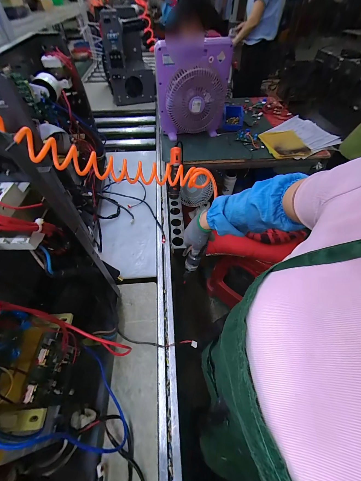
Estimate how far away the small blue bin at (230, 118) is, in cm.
106.1
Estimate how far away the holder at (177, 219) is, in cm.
75.6
